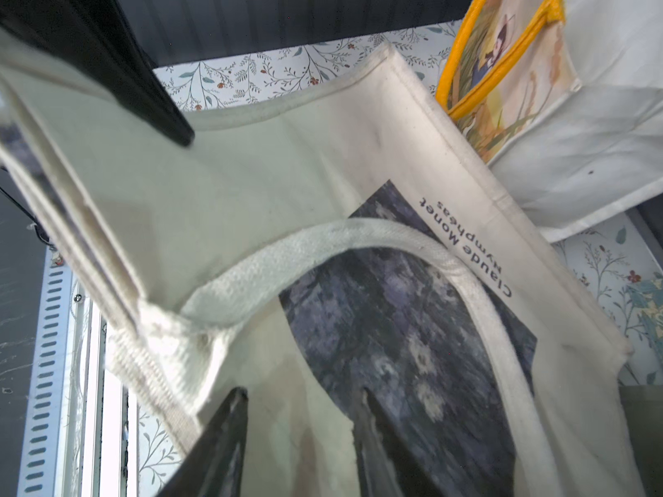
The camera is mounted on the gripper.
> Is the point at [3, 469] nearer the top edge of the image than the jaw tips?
Nope.
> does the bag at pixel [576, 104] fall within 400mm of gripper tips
Yep.
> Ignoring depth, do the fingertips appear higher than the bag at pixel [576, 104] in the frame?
Nope.
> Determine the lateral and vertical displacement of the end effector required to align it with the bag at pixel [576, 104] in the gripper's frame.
Right: 191mm / up: 82mm.
